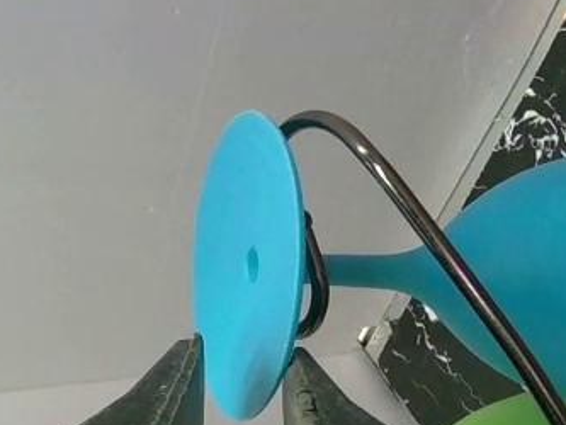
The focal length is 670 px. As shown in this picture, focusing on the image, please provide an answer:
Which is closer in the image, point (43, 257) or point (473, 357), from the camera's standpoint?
point (43, 257)

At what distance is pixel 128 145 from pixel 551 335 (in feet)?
1.10

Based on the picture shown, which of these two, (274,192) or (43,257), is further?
(43,257)

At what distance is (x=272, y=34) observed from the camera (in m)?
0.45

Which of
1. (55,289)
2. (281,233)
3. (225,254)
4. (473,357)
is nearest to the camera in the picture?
(281,233)

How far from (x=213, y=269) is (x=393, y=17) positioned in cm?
34.1

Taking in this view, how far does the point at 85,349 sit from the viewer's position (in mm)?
541

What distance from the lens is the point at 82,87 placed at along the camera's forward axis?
41.8 cm

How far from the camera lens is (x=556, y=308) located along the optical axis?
17.7 cm

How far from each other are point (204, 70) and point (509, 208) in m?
0.29

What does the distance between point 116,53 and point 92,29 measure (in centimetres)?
2.1

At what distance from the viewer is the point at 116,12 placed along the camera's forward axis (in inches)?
15.79

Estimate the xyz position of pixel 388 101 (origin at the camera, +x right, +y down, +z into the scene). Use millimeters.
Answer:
(78, -82, 514)

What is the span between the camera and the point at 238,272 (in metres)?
0.16

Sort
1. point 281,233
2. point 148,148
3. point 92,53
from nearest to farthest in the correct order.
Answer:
point 281,233
point 92,53
point 148,148

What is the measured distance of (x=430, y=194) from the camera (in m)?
0.58

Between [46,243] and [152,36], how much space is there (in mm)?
166

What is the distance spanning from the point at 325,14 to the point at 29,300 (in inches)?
11.62

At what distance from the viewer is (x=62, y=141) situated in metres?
0.43

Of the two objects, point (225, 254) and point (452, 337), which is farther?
point (452, 337)

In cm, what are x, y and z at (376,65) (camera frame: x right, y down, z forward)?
(6.6, -10.4, 49.1)

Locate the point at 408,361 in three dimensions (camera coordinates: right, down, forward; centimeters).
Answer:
(11.7, 13.9, 61.6)

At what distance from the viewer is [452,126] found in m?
0.55
